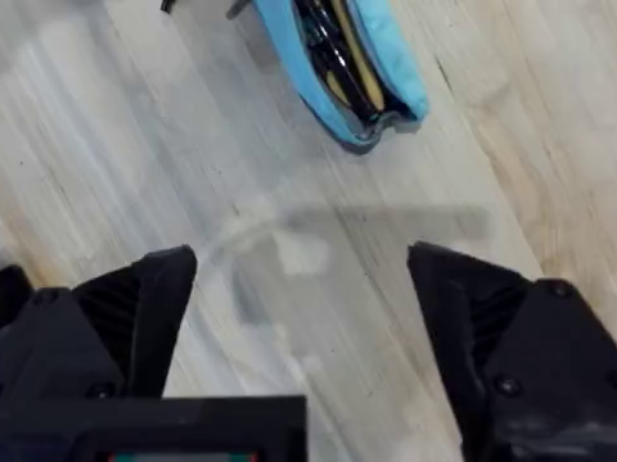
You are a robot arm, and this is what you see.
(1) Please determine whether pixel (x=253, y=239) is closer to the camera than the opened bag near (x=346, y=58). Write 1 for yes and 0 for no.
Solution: 0
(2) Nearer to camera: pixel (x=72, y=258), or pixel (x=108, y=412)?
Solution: pixel (x=108, y=412)
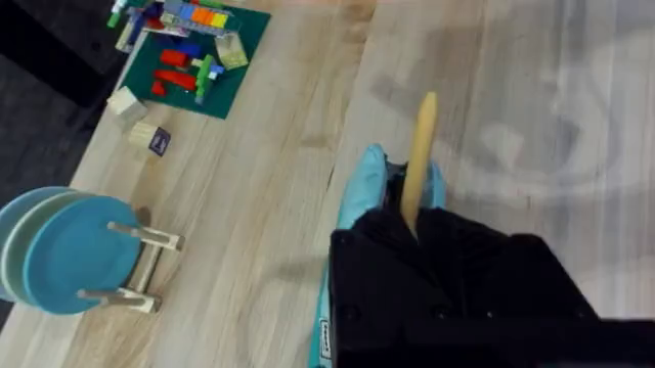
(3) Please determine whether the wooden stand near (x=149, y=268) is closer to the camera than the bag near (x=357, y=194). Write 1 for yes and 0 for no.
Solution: 0
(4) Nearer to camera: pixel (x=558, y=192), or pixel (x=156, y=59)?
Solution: pixel (x=558, y=192)
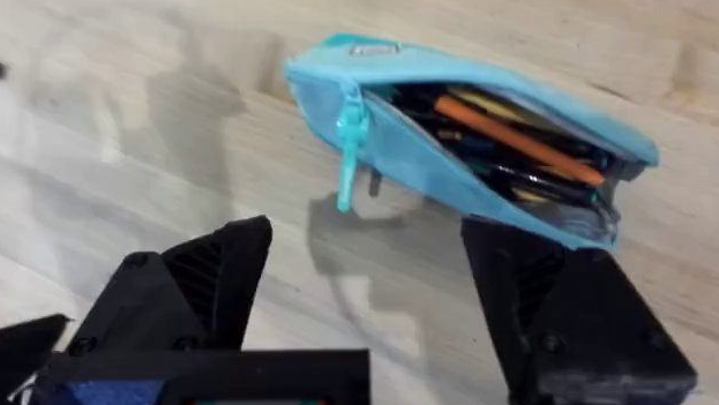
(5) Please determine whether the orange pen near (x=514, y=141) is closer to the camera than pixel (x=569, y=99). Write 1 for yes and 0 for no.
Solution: 0
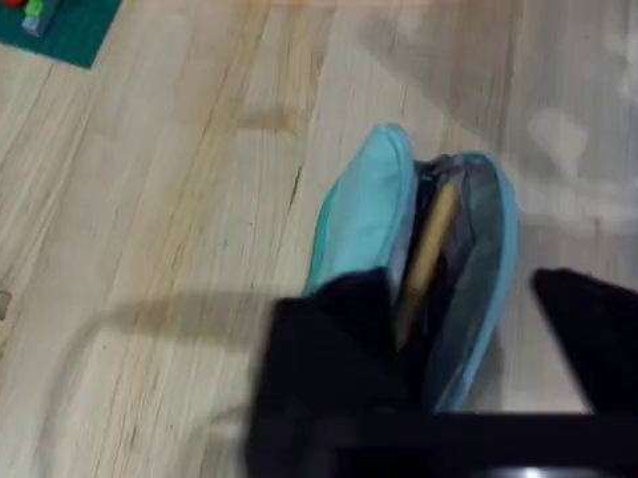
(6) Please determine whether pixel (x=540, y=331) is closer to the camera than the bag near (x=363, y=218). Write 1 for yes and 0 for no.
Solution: 0
